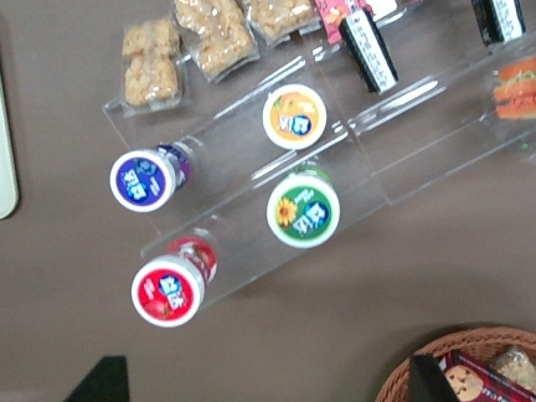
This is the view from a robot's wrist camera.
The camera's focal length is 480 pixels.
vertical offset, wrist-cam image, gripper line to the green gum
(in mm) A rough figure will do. Up by 17 millimeters
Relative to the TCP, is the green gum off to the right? Yes
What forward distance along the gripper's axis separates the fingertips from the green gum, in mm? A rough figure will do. Approximately 211 millimeters
